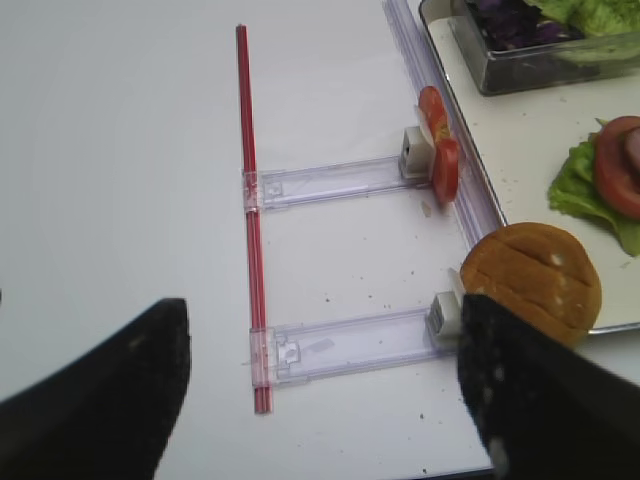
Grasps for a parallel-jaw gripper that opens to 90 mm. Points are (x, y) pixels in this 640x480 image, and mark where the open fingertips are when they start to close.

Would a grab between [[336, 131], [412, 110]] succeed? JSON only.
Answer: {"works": false, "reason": "finger_hits_object"}

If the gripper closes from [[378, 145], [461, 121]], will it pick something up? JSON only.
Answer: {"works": true}

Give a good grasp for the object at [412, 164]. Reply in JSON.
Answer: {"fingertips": [[390, 166], [469, 142]]}

